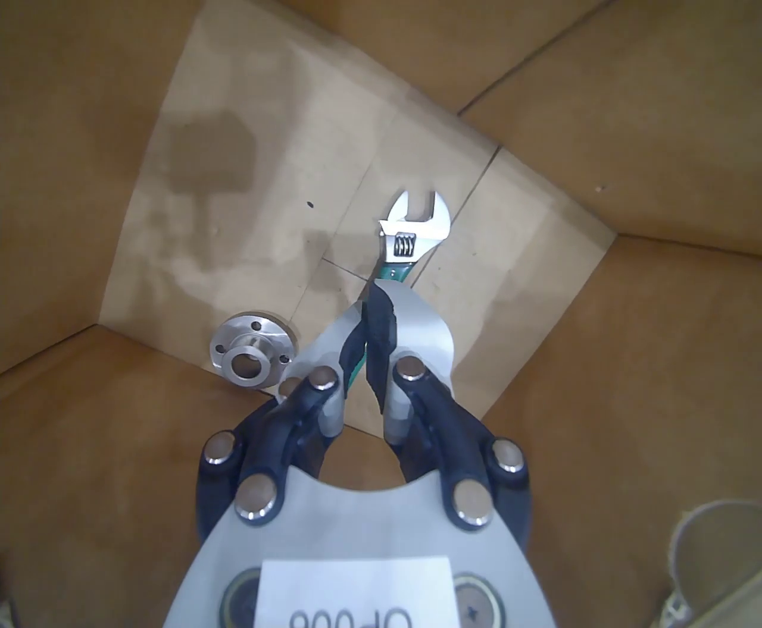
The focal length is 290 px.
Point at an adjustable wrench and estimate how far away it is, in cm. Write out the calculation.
Pixel: (411, 230)
Endpoints: (387, 216), (425, 254)
Apparent size = √((425 - 387)² + (254 - 216)²) = 54 px
True size ≈ 3.4 cm
Distance = focal length × true size / apparent size = 290 × 3.4 / 54 = 18.3 cm
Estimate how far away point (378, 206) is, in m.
0.180
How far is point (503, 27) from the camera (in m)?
0.083
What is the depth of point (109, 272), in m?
0.180
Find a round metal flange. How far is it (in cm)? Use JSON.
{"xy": [250, 349], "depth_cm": 18.8}
